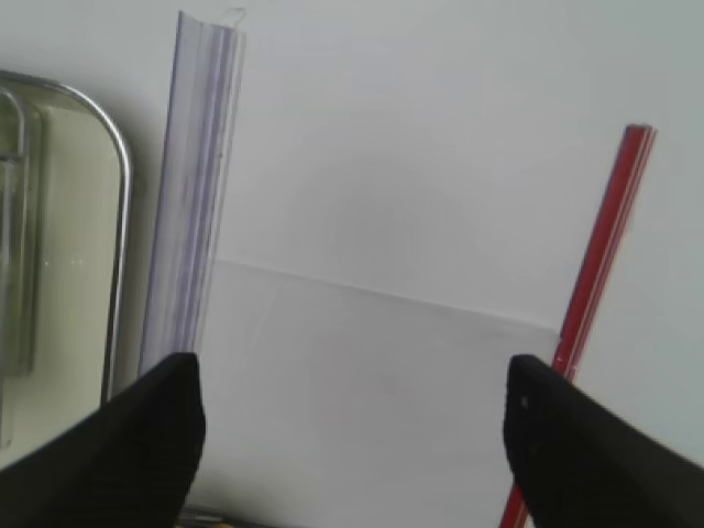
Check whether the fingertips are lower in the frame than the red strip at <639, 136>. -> Yes.
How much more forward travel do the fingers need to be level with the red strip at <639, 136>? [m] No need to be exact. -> 0.11 metres.
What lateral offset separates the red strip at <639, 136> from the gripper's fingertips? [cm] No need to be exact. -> 11 centimetres to the right.
